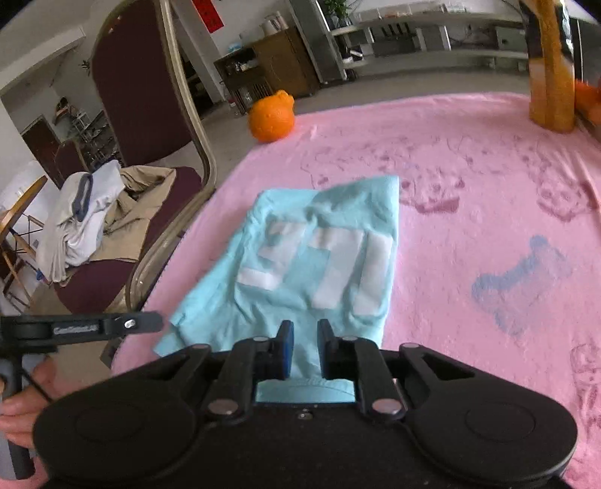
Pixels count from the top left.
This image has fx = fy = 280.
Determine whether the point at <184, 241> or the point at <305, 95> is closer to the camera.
The point at <184, 241>

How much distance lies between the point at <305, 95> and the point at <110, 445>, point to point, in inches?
Approximately 97.3 inches

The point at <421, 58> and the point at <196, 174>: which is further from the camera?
The point at <421, 58>

